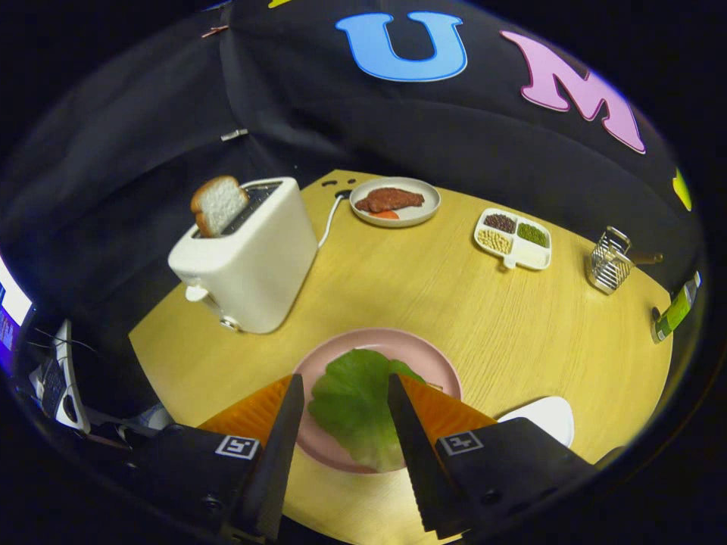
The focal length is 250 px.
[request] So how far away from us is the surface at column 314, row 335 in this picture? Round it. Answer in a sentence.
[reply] Relative to the camera, the surface at column 314, row 335 sits at a depth of 33 centimetres.
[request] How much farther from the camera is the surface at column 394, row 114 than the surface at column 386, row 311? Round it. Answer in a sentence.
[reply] The front-to-back separation from the surface at column 386, row 311 back to the surface at column 394, row 114 is 17 centimetres.
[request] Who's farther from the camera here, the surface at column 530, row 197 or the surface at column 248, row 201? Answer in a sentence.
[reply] Of the surface at column 530, row 197 and the surface at column 248, row 201, the more remote from the camera is the surface at column 530, row 197.
